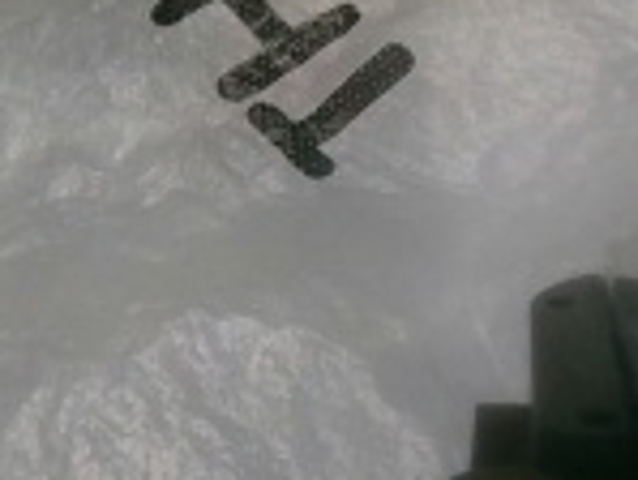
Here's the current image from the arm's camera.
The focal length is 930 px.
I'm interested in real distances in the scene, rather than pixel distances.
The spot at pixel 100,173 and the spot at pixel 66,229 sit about 1.3 cm from each other.
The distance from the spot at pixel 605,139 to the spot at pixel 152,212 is 8.2 cm.
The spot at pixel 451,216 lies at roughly 16.2 cm from the camera.
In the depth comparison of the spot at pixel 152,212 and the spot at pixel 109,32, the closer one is the spot at pixel 152,212.
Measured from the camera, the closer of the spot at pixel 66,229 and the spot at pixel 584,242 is the spot at pixel 584,242.
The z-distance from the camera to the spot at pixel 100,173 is 18.5 cm.
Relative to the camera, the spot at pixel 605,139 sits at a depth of 16.1 cm.
